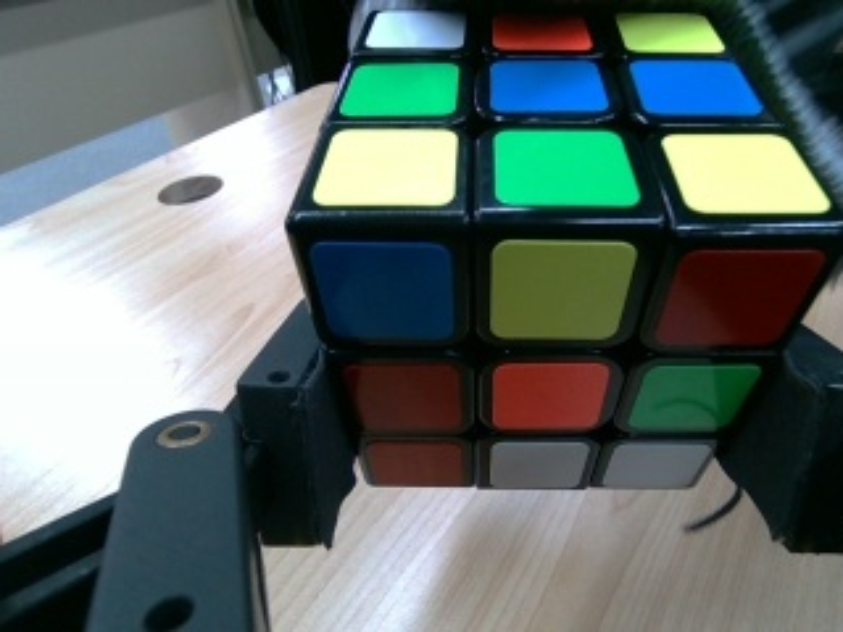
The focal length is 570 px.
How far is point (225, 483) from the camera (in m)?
0.063
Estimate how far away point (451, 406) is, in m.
0.087
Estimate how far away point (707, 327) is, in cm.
7.5
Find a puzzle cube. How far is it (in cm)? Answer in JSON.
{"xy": [565, 248], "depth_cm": 6.7}
